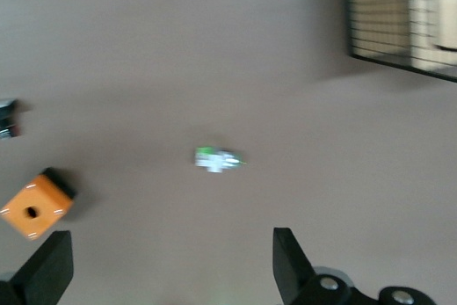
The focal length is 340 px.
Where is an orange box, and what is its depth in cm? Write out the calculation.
Location: (46, 199)
Opposite edges: (23, 188), (55, 222)
Apparent size = √((55 - 23)² + (222 - 188)²) = 47 px
Actual size ≈ 7.2 cm
Depth = focal length × actual size / apparent size = 340 × 7.2 / 47 = 52.1 cm
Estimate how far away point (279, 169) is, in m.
0.582
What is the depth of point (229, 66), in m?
0.536
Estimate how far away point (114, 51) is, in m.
0.529
